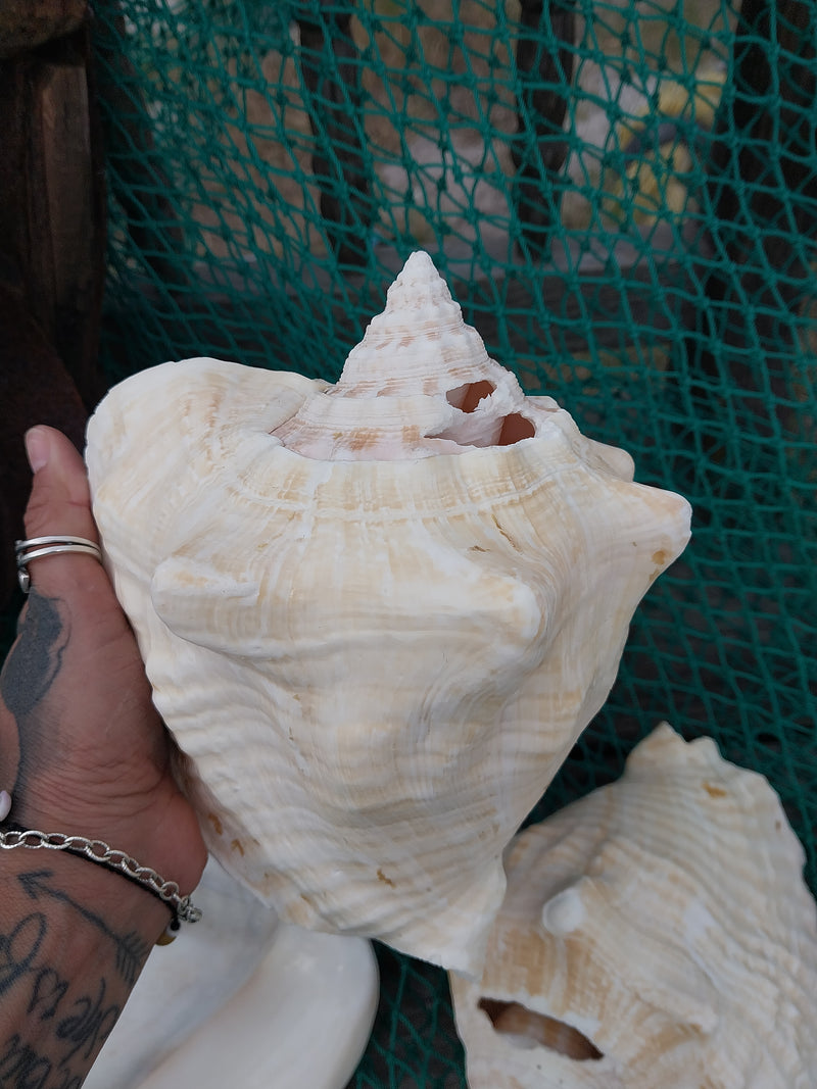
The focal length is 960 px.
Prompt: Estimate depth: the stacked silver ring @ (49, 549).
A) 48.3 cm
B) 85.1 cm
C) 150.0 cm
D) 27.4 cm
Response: D

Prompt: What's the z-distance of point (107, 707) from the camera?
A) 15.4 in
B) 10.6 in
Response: B

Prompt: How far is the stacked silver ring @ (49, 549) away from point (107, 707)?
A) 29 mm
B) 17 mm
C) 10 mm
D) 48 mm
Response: D

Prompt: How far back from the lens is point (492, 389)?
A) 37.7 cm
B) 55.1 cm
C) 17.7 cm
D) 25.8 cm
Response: D

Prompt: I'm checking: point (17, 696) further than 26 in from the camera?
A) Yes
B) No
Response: B

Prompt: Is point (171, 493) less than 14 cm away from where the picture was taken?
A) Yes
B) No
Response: B

